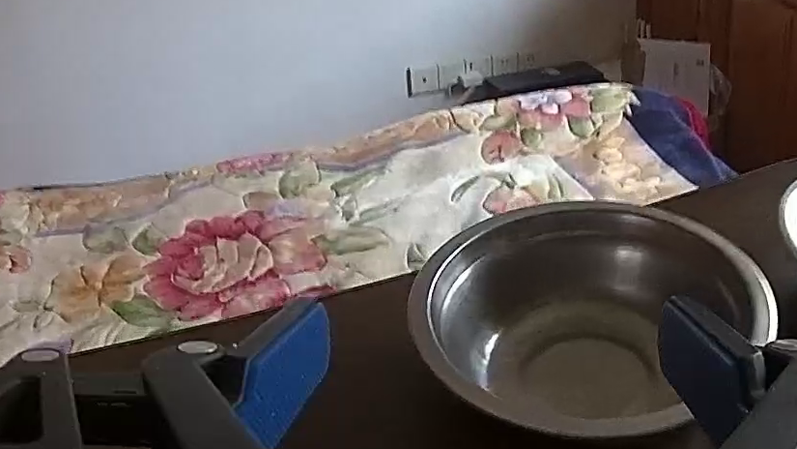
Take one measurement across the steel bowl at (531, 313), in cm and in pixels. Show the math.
Real span: about 12.3 cm
Edge pixels: (409, 320), (775, 320)
Apparent span = 775 - 409 = 366 px
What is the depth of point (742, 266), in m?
0.24
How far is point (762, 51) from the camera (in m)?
1.67
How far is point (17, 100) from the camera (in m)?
1.57
